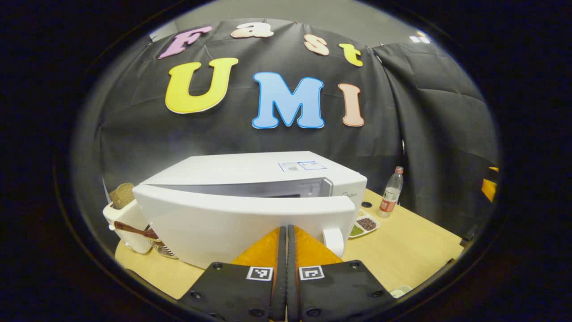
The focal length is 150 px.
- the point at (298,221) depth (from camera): 14 centimeters
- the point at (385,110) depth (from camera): 79 centimeters
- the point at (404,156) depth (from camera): 79 centimeters
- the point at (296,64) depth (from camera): 59 centimeters
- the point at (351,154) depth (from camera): 76 centimeters
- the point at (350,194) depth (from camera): 23 centimeters
